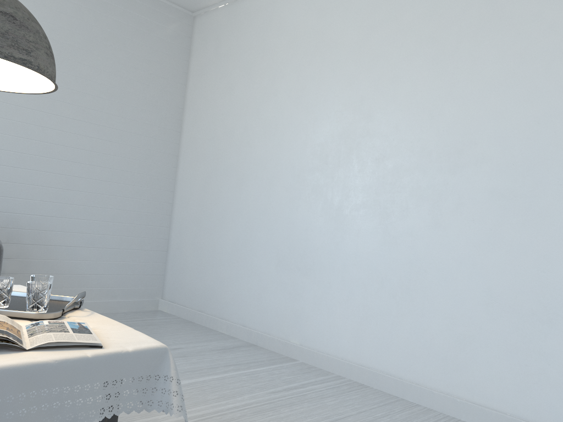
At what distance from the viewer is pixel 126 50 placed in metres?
5.46

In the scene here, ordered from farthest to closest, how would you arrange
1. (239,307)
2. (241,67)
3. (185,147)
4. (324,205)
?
1. (185,147)
2. (241,67)
3. (239,307)
4. (324,205)

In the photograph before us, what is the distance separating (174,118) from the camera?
596 centimetres

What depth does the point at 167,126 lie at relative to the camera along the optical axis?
5.90m

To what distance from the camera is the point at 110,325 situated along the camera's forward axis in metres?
1.88

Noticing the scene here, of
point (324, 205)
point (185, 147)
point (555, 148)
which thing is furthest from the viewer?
point (185, 147)

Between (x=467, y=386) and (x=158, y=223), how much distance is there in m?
3.92

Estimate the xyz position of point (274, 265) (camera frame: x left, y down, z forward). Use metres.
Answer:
(0.07, 0.44, 4.69)

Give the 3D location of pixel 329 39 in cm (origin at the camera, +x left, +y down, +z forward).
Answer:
(-44, -165, 446)

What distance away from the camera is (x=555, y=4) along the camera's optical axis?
10.3 ft

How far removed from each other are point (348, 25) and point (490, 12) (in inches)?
50.2

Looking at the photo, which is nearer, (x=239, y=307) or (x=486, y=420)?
(x=486, y=420)

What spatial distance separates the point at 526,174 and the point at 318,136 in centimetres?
186

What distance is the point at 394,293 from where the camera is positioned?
12.3 ft

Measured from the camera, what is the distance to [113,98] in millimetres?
5391

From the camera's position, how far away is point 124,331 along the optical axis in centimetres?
180

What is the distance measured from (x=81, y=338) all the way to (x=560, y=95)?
10.0 ft

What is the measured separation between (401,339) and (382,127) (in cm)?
169

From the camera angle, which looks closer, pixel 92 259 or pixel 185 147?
pixel 92 259

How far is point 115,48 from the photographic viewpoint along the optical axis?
5.37 metres

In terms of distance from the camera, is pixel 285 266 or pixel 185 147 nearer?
pixel 285 266

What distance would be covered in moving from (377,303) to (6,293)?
8.85 feet

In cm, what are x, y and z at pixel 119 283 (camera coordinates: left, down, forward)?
(186, 73, 559)
